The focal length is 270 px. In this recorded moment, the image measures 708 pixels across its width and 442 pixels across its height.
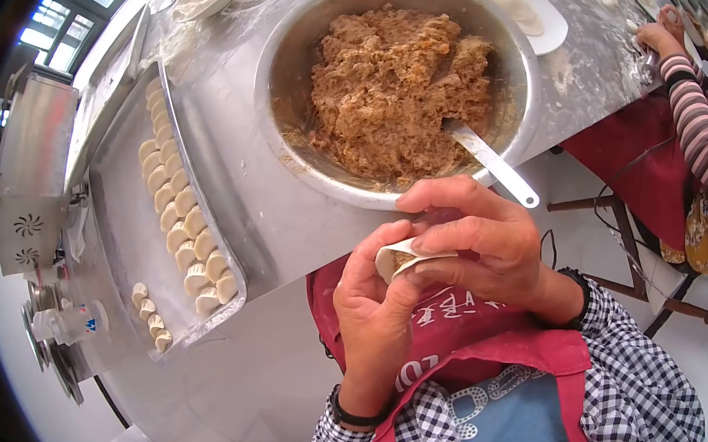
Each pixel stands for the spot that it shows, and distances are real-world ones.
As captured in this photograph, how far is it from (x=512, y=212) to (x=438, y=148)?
0.480 feet

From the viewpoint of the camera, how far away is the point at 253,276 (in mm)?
337

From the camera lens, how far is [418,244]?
16.1 centimetres

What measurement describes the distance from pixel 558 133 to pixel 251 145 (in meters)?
0.41

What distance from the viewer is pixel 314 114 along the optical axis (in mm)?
297

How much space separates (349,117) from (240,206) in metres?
0.20

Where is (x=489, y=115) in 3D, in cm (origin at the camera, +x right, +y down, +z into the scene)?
(14.9, -12.0, 25.4)

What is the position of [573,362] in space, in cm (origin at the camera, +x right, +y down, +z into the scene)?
(17.0, 11.4, 13.3)

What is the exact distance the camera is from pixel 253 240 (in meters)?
0.33

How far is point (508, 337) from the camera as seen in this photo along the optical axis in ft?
0.55

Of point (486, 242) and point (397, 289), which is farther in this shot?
point (397, 289)

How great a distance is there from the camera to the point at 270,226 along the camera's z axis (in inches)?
12.93

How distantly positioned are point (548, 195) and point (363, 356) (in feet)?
3.01

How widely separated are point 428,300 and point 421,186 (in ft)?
0.63

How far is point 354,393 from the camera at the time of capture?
189mm

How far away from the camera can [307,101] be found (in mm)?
290

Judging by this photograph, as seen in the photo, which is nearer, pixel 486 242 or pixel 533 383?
pixel 486 242

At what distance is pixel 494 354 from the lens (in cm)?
15.5

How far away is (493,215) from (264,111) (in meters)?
0.22

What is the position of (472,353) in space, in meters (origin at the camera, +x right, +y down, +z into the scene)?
(0.084, 0.098, 0.163)
